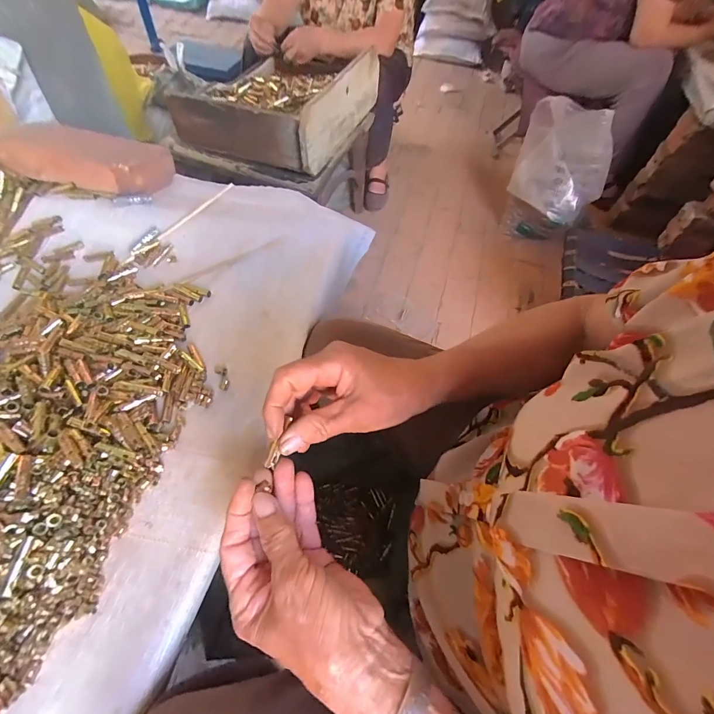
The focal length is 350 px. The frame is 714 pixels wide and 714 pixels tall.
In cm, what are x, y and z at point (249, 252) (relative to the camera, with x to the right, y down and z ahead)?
(-15.2, -14.7, 49.8)

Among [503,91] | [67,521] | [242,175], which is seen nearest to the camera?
[67,521]

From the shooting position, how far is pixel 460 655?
0.863 ft

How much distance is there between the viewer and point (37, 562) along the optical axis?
278 millimetres

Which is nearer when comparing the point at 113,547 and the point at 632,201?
the point at 113,547

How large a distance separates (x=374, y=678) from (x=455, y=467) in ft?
0.611

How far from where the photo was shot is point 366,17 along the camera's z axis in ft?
3.570

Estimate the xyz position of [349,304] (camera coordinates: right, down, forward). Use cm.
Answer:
(-2.3, -16.2, 109.2)

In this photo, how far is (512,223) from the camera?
1372 mm

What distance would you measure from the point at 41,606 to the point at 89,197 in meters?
0.536

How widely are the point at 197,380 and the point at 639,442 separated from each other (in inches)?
15.06

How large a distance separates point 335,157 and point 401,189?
0.638 meters

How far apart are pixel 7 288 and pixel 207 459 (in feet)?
1.265

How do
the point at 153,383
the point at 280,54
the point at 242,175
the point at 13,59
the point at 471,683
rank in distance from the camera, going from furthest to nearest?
the point at 280,54, the point at 242,175, the point at 13,59, the point at 153,383, the point at 471,683

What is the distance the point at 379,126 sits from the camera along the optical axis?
3.791ft

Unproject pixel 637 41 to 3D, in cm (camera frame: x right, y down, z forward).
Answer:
(104.2, -117.3, 131.7)

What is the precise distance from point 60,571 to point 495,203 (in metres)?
1.749

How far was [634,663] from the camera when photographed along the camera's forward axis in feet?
0.468

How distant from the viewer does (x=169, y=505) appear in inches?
12.78

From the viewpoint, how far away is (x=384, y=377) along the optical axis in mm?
261

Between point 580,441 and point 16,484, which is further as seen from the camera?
point 16,484

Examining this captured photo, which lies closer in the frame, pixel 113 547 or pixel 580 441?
pixel 580 441

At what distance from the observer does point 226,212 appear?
532mm
